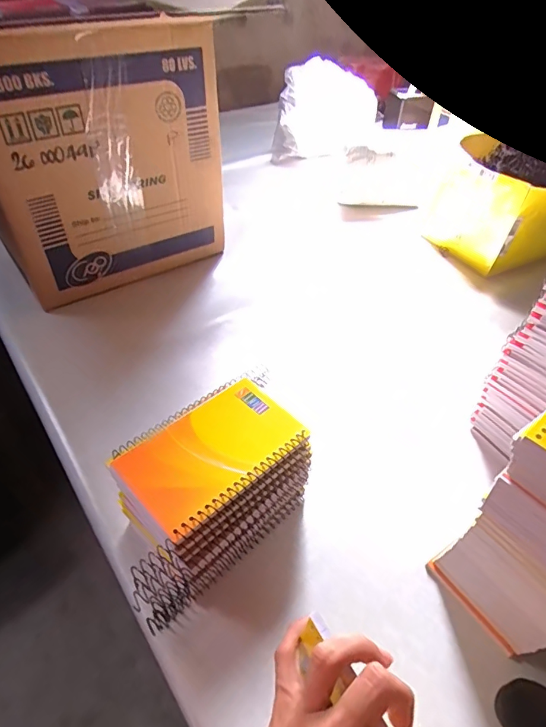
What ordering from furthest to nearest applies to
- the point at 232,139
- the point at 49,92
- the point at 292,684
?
the point at 232,139 → the point at 49,92 → the point at 292,684

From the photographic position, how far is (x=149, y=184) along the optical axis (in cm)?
55.7

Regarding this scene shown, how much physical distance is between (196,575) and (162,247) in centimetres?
45.6

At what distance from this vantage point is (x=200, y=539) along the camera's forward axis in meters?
0.31

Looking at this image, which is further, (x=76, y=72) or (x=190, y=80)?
(x=190, y=80)

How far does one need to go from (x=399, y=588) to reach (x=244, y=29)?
4.254 ft

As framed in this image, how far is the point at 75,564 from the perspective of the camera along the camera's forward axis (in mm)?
1122

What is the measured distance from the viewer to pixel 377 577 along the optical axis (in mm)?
370

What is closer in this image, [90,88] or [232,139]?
[90,88]

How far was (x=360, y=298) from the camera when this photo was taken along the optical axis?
2.256 ft

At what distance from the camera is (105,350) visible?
532 millimetres

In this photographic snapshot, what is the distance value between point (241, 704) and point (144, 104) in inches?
22.38

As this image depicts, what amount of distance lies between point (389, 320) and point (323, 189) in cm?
35.8

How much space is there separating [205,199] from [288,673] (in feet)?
1.81

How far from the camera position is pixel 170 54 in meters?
0.49

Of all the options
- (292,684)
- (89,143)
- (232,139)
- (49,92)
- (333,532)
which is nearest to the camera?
(292,684)

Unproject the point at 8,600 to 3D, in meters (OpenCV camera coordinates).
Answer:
(-0.625, 0.561, 1.063)

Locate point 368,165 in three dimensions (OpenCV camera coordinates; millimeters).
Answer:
(163, -340, 770)

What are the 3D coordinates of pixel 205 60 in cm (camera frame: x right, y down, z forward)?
(-7.7, -34.6, 51.3)

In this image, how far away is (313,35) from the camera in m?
1.27

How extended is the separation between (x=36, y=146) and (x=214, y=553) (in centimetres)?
43.1

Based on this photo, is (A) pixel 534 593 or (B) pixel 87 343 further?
(B) pixel 87 343

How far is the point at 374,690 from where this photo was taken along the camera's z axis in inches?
9.12
